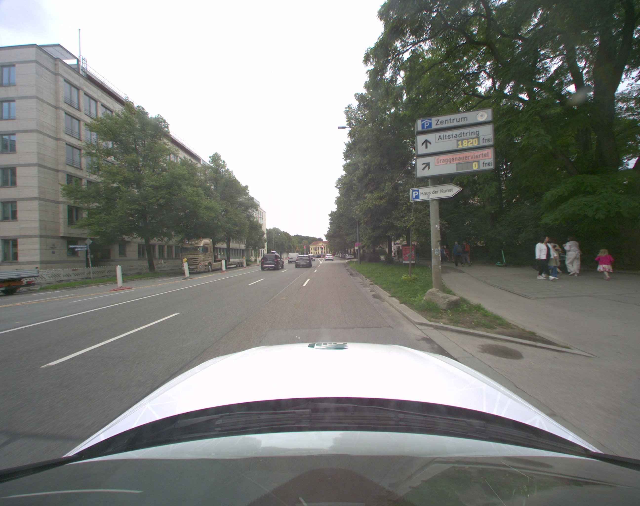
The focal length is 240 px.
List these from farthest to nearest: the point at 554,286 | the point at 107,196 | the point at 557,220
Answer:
1. the point at 107,196
2. the point at 557,220
3. the point at 554,286

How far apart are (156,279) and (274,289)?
14757mm

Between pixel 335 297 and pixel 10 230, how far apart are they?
3141 cm

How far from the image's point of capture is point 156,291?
431 inches

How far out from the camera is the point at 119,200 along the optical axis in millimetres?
24222

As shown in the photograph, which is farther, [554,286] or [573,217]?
[573,217]

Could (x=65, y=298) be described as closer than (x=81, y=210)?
Yes

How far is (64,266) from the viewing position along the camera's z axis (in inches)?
913

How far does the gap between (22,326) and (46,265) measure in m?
24.6

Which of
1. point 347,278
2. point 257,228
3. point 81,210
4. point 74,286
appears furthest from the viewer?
point 257,228

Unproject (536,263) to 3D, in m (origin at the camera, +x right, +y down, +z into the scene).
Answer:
(8.38, 0.44, 9.45)

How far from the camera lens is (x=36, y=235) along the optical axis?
70.1ft

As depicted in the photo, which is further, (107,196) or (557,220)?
(107,196)

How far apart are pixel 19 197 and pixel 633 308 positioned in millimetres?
38141

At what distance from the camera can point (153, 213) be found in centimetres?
2279

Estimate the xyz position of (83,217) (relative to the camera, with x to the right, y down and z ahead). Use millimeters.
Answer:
(-24427, -3399, 24316)

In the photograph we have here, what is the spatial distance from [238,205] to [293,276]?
111 ft

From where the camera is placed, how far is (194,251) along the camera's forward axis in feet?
82.8

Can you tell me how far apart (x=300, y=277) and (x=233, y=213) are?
25.6 m

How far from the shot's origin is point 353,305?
695cm

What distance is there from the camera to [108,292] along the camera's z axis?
39.6 ft

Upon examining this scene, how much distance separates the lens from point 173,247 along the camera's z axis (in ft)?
130

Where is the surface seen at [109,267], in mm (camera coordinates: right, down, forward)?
(-23299, 1690, 25940)
